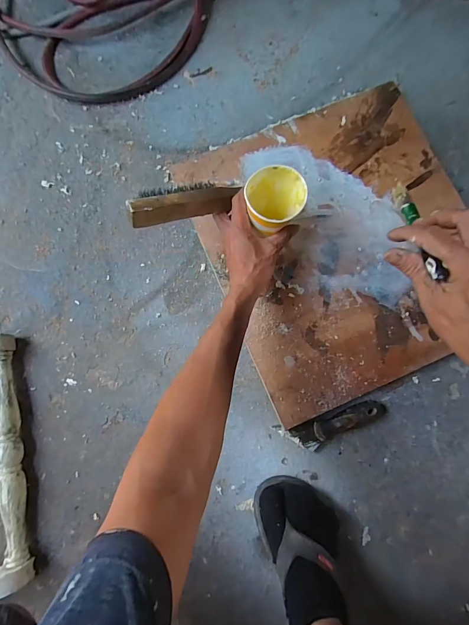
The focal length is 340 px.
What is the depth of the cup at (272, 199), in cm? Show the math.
Edge pixels: (273, 165), (273, 234)
Real size across the line of sight ≈ 9.7 cm
Size in pixels = 234 − 165 = 69 px
Depth = focal length × real size ÷ size in pixels = 340 × 9.7 ÷ 69 = 47.8 cm
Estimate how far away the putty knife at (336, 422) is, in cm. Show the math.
Edge pixels: (281, 435), (385, 406)
Real size across the line of sight ≈ 16.8 cm
Size in pixels = √((385 − 281)² + (435 − 406)²) = 108 px
Depth = focal length × real size ÷ size in pixels = 340 × 16.8 ÷ 108 = 52.9 cm
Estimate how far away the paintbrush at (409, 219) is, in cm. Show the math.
Edge pixels: (396, 186), (444, 282)
Real size across the line of sight ≈ 11.2 cm
Size in pixels = √((444 − 396)² + (282 − 186)²) = 107 px
Depth = focal length × real size ÷ size in pixels = 340 × 11.2 ÷ 107 = 35.6 cm
